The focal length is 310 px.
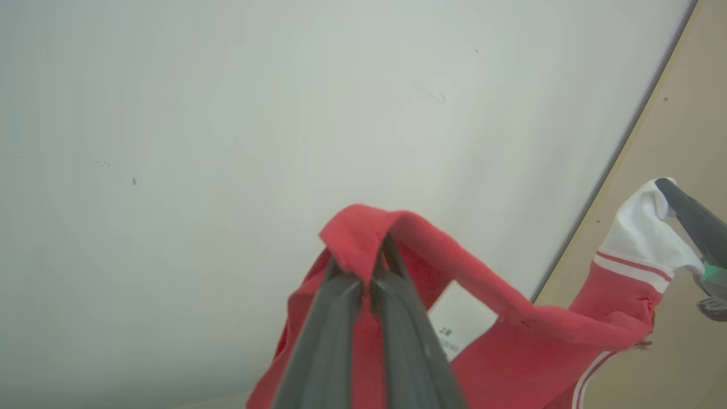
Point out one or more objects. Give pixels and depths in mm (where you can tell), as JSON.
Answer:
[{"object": "beige panel", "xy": [701, 78]}, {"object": "plain pale wall", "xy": [202, 142], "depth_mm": 393}, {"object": "single sleeve panel", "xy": [639, 228]}]

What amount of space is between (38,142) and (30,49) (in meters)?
0.092

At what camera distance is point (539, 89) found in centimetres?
73.7

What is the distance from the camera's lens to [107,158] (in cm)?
33.9

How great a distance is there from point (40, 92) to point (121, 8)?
12.1 cm

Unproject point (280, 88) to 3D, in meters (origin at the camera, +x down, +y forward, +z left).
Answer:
(-0.162, 0.425, 0.116)

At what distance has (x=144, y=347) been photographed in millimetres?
429

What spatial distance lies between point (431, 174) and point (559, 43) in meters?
0.438

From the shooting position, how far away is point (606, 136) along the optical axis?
0.915 meters

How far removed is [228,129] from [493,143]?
571 millimetres

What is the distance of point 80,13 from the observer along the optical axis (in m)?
0.286

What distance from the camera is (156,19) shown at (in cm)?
32.4

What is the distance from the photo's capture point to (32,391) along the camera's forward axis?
353mm

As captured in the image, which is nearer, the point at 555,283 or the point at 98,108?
the point at 98,108

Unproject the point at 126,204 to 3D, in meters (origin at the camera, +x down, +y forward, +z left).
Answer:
(-0.001, 0.363, 0.299)

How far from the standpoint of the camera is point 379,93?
514 mm

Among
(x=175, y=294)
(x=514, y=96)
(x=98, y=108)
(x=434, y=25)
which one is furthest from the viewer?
(x=514, y=96)

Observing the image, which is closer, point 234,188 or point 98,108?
point 98,108
